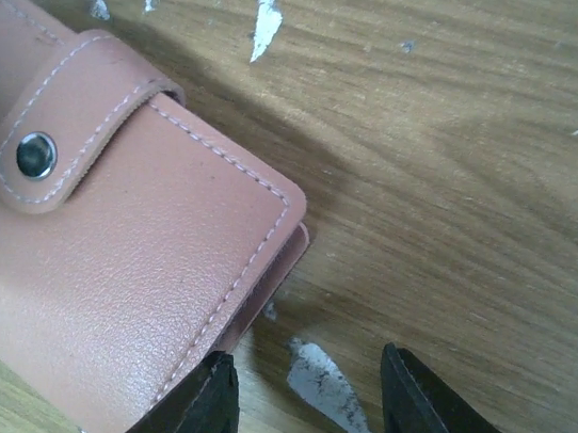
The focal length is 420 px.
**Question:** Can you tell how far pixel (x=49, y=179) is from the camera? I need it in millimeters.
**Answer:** About 87 millimeters.

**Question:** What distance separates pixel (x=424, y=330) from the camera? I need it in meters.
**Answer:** About 0.093 meters.

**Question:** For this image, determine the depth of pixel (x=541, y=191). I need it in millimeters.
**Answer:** About 84 millimeters.

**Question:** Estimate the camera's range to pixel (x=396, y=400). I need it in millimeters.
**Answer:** About 83 millimeters.

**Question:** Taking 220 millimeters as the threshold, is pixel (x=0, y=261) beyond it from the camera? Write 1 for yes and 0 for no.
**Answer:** 0

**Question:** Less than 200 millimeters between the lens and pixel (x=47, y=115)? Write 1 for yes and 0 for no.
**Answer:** 1

